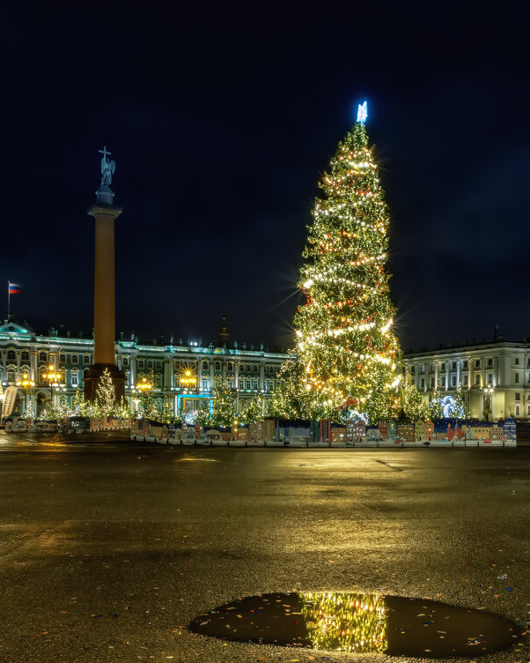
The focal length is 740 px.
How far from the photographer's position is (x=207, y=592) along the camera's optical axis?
23.3 ft

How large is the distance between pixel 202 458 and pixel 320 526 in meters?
16.2

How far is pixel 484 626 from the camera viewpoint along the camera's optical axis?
239 inches

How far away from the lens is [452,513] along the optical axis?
1221cm

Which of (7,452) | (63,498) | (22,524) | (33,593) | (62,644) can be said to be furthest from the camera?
(7,452)

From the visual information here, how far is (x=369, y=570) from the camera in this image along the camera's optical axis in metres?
7.99

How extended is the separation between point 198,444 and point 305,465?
14.4m

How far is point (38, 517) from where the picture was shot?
11758 millimetres

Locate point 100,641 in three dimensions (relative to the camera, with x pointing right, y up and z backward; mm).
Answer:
(-1258, -2371, -5659)

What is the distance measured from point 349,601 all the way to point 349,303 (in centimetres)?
3053

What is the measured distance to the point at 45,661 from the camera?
17.2ft

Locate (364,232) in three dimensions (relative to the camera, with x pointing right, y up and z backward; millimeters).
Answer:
(4928, 4883, -36666)

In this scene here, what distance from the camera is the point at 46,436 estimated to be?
47.7 m

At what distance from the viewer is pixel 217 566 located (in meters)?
8.19

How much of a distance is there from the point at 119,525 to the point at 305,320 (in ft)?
89.1

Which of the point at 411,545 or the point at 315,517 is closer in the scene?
the point at 411,545

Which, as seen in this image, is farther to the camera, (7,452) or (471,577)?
(7,452)

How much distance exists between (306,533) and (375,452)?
20.9 m

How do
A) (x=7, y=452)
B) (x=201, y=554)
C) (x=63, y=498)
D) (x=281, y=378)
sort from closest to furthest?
(x=201, y=554)
(x=63, y=498)
(x=7, y=452)
(x=281, y=378)

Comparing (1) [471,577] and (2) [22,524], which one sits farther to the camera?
(2) [22,524]

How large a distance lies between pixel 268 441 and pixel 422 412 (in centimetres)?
887

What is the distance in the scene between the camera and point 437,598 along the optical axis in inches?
271

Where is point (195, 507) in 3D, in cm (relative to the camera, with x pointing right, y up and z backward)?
(-121, -308, -1296)
